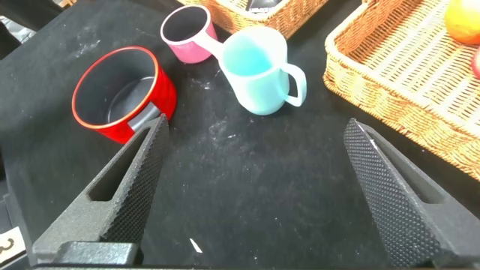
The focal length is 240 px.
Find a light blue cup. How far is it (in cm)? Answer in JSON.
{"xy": [250, 55], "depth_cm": 31.2}
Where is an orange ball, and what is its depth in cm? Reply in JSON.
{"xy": [462, 15], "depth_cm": 28.3}
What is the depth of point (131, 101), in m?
0.432
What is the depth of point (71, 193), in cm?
38.0
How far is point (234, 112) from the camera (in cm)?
36.6
